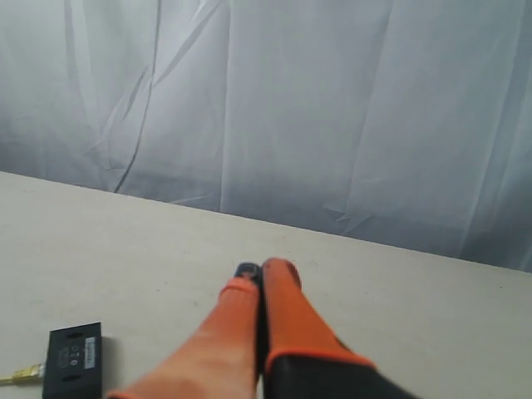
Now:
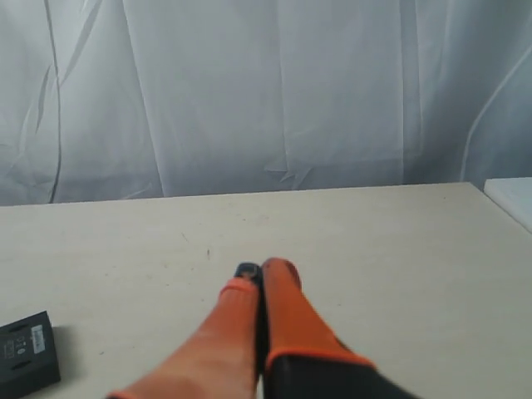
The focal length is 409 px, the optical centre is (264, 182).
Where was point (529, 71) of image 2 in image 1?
out of view
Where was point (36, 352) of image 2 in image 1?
[86, 367]
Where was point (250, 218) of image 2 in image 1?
[300, 260]
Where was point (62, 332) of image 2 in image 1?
[110, 345]
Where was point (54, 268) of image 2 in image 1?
[113, 269]
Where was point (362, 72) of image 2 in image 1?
[448, 138]
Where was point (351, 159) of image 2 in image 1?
[413, 217]
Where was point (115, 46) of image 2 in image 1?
[209, 62]
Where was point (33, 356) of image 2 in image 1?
[83, 371]
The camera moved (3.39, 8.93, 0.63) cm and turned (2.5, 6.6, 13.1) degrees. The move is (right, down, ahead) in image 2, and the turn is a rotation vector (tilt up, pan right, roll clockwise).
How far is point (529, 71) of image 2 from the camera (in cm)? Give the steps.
In image 1: out of view, so can't triangulate
Depth: about 70.9 cm
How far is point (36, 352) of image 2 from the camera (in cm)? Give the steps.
In image 1: (86, 367)
Lens distortion: small
Without the rotation = (86, 367) rotated by (-2.5, -6.6, -13.1) degrees = (76, 444)
Parallax in y = 444 - 352 = 92 px
Pixels from centre = 444 - 182 = 262 px
Depth = (focal length * move down - pixels from centre * move ahead) / parallax = (409 * 8.93 - 262 * 0.63) / 92 = (3652.37 - 165.06) / 92 = 3487.31 / 92 = 37.9 cm
